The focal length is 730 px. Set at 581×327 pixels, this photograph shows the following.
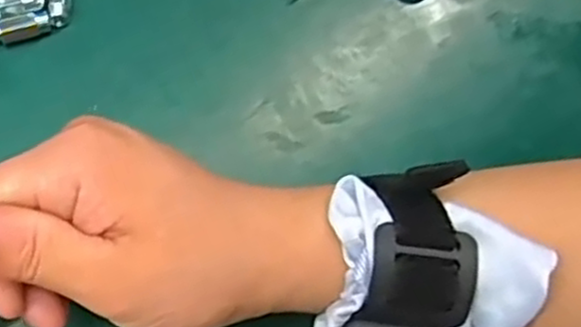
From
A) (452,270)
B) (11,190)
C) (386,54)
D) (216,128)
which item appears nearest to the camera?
(11,190)

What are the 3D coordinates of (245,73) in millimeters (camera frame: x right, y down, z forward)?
(-22, -43, 355)

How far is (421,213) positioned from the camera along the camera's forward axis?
27.3 centimetres

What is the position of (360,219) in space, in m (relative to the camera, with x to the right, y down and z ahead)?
(0.023, 0.019, 0.263)

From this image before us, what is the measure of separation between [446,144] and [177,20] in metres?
0.140

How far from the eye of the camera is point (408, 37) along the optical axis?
0.377m

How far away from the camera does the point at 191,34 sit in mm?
356

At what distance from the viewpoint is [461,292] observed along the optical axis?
268mm

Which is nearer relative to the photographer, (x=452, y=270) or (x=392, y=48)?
(x=452, y=270)

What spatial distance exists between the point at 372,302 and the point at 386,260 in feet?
0.053

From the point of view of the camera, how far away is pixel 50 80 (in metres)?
0.336

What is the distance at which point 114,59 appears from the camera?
346mm

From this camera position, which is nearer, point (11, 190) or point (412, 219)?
point (11, 190)

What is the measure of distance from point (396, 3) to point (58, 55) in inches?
6.65

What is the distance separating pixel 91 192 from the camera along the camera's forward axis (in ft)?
0.778

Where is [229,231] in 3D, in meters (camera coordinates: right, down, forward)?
(-0.021, 0.023, 0.249)

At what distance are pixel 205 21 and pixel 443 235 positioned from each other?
0.161 m

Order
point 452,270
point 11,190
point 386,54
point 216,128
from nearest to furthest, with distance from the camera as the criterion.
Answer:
point 11,190
point 452,270
point 216,128
point 386,54

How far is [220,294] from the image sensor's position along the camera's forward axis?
0.247 meters

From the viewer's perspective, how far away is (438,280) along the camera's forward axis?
26.4 cm

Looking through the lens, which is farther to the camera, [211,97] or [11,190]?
[211,97]

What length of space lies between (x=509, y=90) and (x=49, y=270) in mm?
243
